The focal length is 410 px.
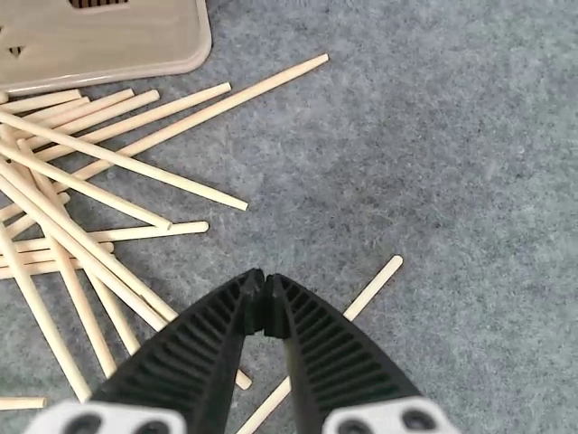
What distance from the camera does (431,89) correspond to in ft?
0.76

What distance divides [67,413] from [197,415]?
23 millimetres

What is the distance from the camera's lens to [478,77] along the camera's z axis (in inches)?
9.18

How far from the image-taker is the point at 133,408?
0.248 feet

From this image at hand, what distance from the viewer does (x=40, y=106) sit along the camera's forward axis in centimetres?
20.7

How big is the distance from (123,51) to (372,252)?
0.16 m

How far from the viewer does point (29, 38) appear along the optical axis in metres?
0.17

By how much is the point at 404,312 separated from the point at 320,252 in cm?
5.4

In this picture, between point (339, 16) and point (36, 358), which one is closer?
point (36, 358)

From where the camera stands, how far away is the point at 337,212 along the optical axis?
0.22 m

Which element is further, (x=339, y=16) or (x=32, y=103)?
(x=339, y=16)

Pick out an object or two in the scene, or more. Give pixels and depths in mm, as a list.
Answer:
- scattered chopsticks [108, 163]: 208 mm

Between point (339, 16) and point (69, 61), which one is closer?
point (69, 61)

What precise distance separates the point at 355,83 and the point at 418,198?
0.238 feet

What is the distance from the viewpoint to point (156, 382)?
8.4cm

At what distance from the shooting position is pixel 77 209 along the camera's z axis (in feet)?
0.68

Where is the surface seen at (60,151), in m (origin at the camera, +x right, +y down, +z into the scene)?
(-0.119, -0.033, 0.206)

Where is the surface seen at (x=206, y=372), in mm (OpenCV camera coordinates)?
(-20, 33, 88)
